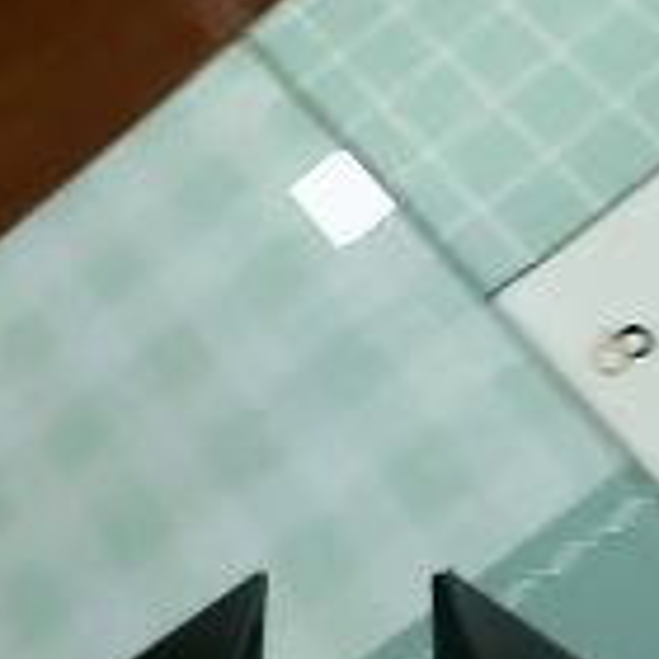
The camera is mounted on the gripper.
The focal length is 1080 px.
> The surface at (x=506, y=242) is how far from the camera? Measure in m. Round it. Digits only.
0.60
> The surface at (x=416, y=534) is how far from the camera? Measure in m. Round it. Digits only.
0.55
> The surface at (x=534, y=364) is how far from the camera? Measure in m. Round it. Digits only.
0.57
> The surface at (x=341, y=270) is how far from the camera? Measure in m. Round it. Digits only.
0.63
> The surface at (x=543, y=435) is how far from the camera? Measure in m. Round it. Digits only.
0.55
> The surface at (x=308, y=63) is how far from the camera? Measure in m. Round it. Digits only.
0.69
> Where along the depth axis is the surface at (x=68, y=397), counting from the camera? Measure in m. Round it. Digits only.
0.65
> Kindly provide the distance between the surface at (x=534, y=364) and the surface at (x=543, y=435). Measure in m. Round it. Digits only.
0.04
